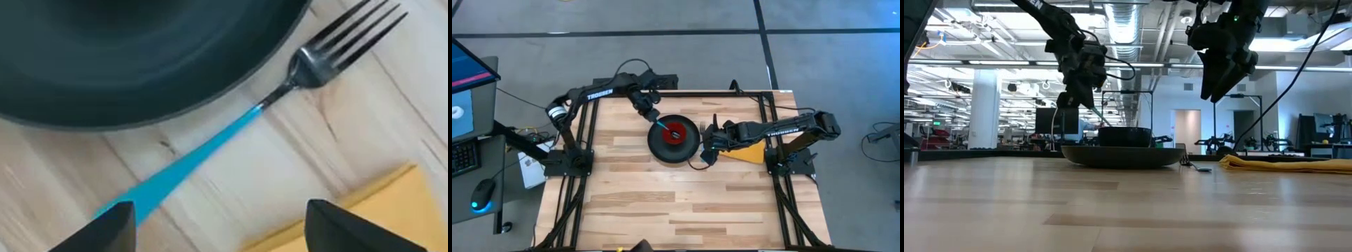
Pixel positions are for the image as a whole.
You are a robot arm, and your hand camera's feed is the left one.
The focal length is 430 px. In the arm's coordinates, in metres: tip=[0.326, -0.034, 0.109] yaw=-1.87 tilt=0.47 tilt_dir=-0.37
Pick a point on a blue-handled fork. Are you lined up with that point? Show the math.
Blue-handled fork: pixel (212, 154)
Where the gripper would land: (193, 203)
Gap right in the image ≈ 0.010 m
Gap up in the image ≈ 0.026 m
Image right, in the arm's axes = (cos(yaw), sin(yaw)) = (cos(-1.87), sin(-1.87)) = (-0.295, -0.956)
Image up, in the arm's axes = (-sin(yaw), cos(yaw)) = (0.956, -0.295)
Move = gap right * image right + gap up * image up = 0.010 * (-0.295, -0.956) + 0.026 * (0.956, -0.295) = (0.022, -0.017) m
Goal = tip + move = (0.326, -0.034) + (0.022, -0.017) = (0.348, -0.051) m
Length of the move = sqrt(0.022^2 + (-0.017)^2) = 0.028 m
Lined up (within 0.02 m)? 0.028 >= 0.02, so no
